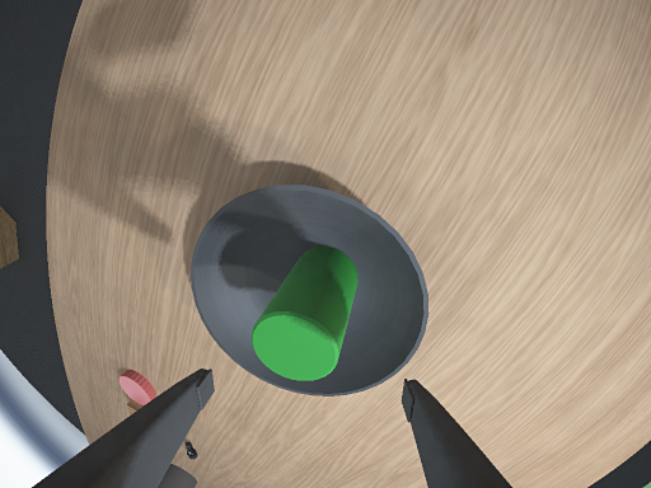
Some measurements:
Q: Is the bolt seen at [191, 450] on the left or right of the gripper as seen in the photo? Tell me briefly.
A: Left!
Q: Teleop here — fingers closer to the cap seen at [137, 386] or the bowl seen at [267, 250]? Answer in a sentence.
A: Go with the bowl.
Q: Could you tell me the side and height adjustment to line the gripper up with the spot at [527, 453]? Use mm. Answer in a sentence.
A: Adjust 234 millimetres right and 194 millimetres down.
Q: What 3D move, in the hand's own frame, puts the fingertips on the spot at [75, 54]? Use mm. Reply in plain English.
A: 226 millimetres left, 224 millimetres up and 95 millimetres forward in the hand's frame.
